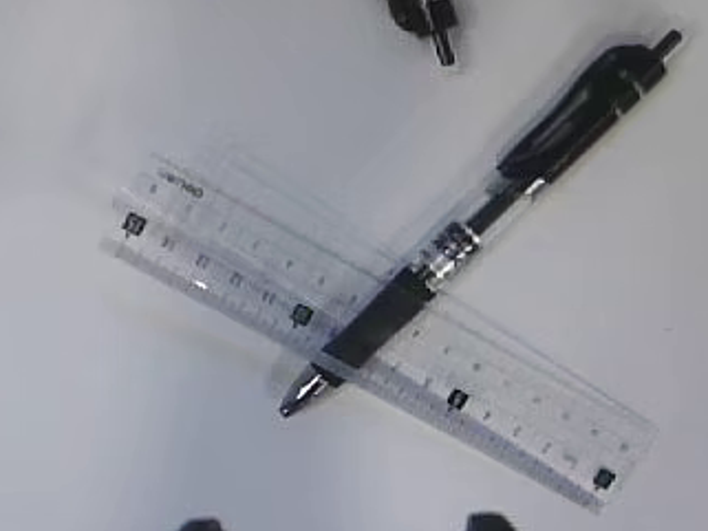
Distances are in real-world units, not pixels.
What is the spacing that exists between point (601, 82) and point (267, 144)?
9.0 centimetres

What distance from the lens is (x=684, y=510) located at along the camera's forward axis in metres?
0.307

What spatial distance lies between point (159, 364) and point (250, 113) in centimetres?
7.4

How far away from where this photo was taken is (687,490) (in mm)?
307

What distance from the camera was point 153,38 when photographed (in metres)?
0.295

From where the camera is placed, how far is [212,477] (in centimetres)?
30.6

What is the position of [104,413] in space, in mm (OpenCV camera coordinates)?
(-71, 42, 304)

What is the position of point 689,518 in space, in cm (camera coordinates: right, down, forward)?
(9.6, 7.3, 30.8)

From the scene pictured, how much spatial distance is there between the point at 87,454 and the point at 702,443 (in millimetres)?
174

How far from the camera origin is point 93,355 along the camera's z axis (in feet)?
0.992

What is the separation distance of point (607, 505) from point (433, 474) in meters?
0.051

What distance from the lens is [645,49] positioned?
287 mm

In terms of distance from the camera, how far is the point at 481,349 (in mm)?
302

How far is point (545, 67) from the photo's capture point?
0.296 metres

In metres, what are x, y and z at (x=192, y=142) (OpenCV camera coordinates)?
(-0.044, -0.034, 0.297)

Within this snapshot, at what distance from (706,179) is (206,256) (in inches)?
5.42

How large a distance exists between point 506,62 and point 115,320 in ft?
0.422

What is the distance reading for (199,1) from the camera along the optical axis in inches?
11.57
